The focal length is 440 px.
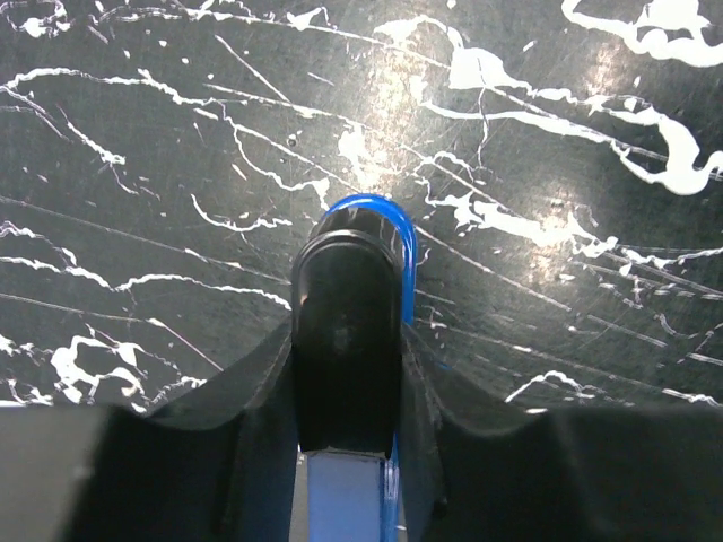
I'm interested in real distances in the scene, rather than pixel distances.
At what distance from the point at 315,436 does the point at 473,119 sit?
11.4 cm

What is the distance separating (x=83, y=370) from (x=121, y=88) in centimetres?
11.7

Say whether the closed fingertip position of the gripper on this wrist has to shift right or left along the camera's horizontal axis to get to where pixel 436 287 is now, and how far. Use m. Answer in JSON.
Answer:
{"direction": "right", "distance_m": 0.032}

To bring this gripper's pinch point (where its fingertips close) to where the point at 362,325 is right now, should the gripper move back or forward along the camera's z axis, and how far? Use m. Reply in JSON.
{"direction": "back", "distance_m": 0.041}

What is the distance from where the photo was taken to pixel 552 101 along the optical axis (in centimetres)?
14.7

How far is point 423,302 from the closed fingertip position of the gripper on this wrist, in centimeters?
3.2

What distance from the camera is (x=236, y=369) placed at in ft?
0.319

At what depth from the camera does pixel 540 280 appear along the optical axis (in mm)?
157

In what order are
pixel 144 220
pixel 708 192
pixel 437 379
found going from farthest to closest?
1. pixel 144 220
2. pixel 708 192
3. pixel 437 379

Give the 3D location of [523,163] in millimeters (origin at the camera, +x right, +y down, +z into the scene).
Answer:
(59, -38, 151)

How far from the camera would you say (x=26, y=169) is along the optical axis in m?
0.177

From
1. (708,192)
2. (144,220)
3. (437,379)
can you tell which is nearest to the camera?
(437,379)

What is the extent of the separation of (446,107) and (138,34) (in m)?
0.117

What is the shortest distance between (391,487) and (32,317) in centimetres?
16.6

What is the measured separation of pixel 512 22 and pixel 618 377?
0.423 ft

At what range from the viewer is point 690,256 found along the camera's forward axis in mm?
149

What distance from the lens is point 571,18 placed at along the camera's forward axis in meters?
0.143

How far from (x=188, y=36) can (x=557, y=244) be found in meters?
0.152

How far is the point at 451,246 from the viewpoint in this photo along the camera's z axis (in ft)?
0.522

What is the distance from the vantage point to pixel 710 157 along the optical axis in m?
0.143

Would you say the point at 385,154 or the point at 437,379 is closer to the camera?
the point at 437,379

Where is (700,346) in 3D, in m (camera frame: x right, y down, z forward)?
(0.122, 0.025, 0.153)

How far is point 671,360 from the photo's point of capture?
0.155 meters

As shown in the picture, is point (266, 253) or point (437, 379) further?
point (266, 253)

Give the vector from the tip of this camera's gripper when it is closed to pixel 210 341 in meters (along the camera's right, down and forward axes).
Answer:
(-0.055, 0.009, 0.028)

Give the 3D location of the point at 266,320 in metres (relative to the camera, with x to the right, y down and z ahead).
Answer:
(-0.034, 0.018, 0.173)
